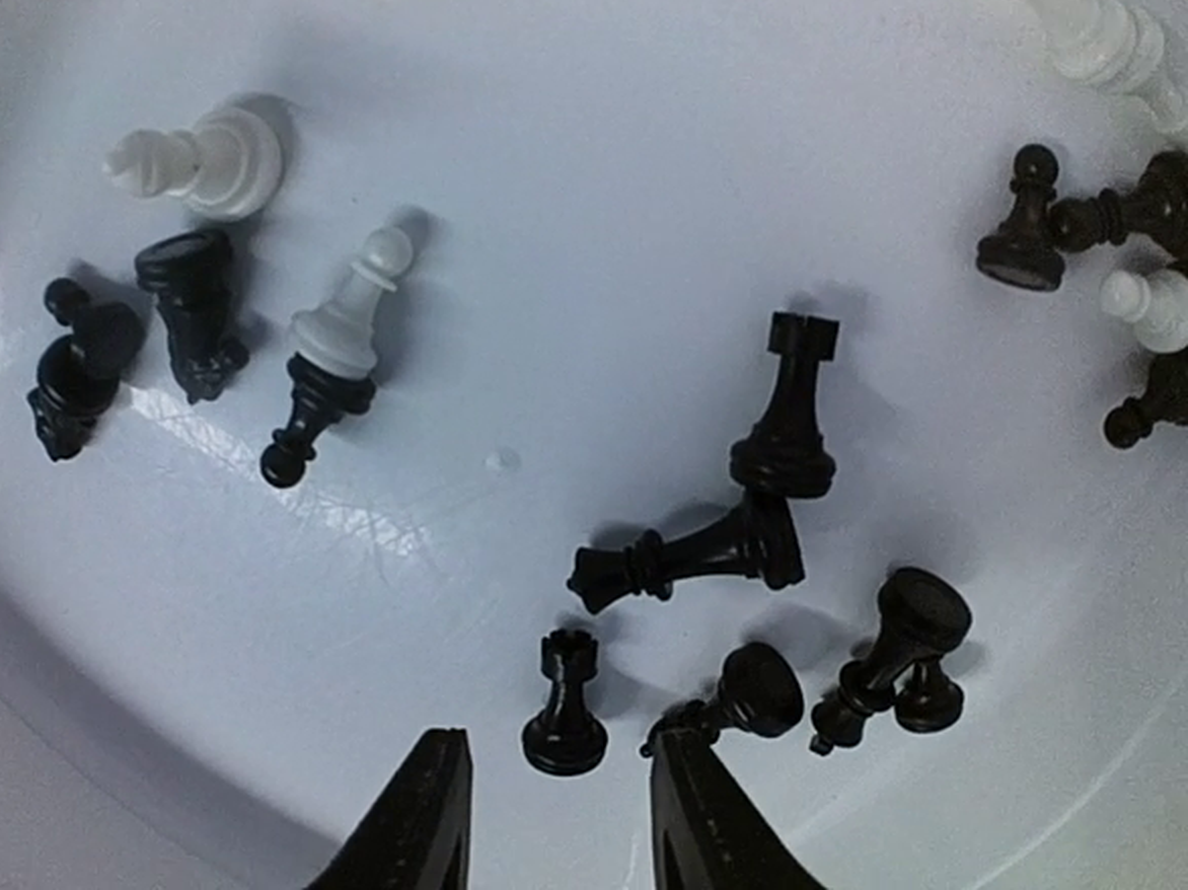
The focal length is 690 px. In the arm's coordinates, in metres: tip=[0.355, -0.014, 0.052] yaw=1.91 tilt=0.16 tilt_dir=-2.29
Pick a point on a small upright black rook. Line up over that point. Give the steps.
Small upright black rook: pixel (564, 704)
Where the gripper would land: (573, 640)
Gap right in the picture ≈ -0.002 m
Gap up in the picture ≈ -0.014 m
Picture right, in the arm's axes = (cos(yaw), sin(yaw)) = (cos(1.91), sin(1.91)) = (-0.333, 0.943)
Picture up, in the arm's axes = (-sin(yaw), cos(yaw)) = (-0.943, -0.333)
Move = gap right × picture right + gap up × picture up = -0.002 × (-0.333, 0.943) + (-0.014) × (-0.943, -0.333) = (0.014, 0.003) m
Goal = tip + move = (0.355, -0.014) + (0.014, 0.003) = (0.369, -0.011) m
Distance to move = √(0.014² + 0.003²) = 0.014 m
Lined up to begin with (within 0.02 m)? 0.014 < 0.02, so yes
